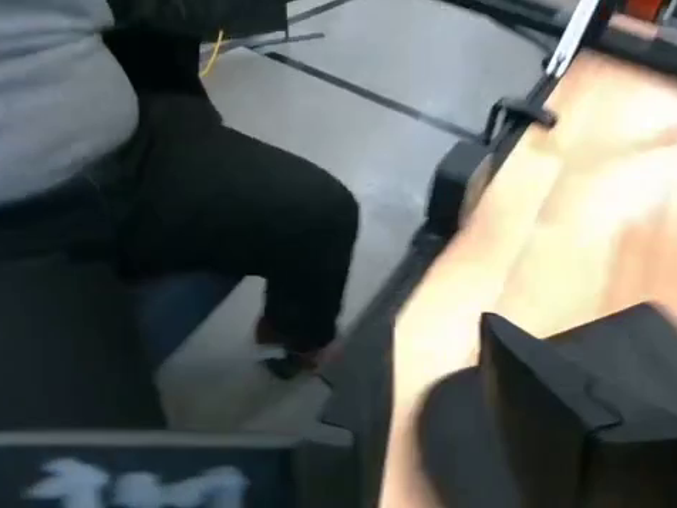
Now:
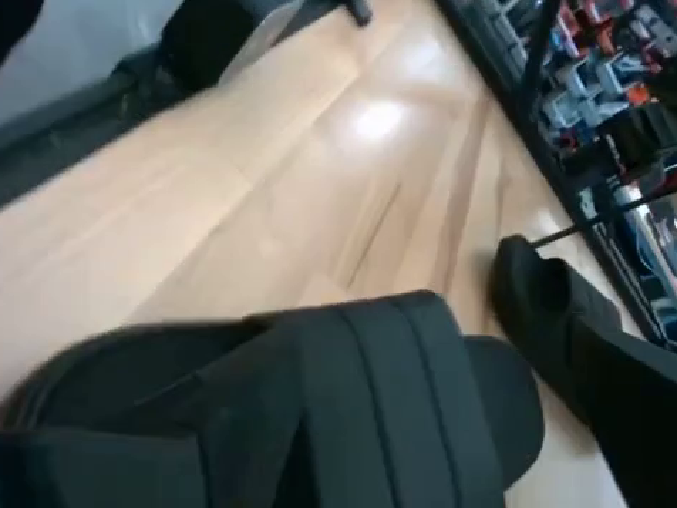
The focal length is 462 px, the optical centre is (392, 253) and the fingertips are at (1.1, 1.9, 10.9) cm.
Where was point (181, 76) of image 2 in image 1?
[441, 232]
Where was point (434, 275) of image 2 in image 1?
out of view
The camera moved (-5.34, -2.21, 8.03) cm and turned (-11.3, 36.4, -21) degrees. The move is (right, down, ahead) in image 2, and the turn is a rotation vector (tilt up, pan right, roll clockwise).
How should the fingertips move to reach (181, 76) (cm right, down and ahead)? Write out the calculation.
In image 1: (441, 232)
Lens distortion: small, but there's too little parallax to triangulate reliably
Depth ≈ 18.7 cm
Right of the camera = (x − centre x) × depth / focal length = (181 − 392) × 18.7 / 462 = -8.5 cm
Down from the camera = (y − centre y) × depth / focal length = (76 − 253) × 18.7 / 462 = -7.2 cm
From the fingertips = (right, down, depth) − fingertips = (-8.5, -7.2, 18.7) − (1.1, 1.9, 10.9) = (-9.6, -9.1, 7.8) cm
Would closing now pinch that exact spot? no
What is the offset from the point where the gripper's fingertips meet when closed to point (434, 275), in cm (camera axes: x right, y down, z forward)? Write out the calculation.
In image 1: out of view, so can't triangulate
Depth ≈ 30.0 cm
Right of the camera = (x − centre x) × depth / focal length = (434 − 392) × 30.0 / 462 = 2.7 cm
Down from the camera = (y − centre y) × depth / focal length = (275 − 253) × 30.0 / 462 = 1.4 cm
From the fingertips = (right, down, depth) − fingertips = (2.7, 1.4, 30.0) − (1.1, 1.9, 10.9) = (1.6, -0.5, 19.1) cm
Would closing now pinch that exact spot? no
